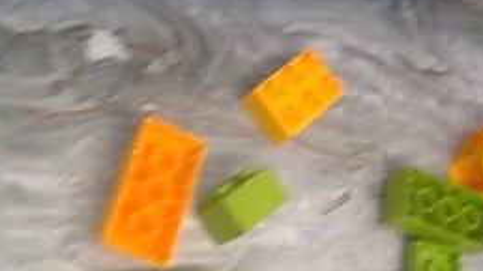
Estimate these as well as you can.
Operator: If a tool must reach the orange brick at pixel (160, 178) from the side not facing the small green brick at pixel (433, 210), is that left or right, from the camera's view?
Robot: left
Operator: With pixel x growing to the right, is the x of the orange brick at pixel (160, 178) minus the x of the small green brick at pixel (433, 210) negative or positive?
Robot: negative
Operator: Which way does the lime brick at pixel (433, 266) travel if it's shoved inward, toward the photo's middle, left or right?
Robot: left
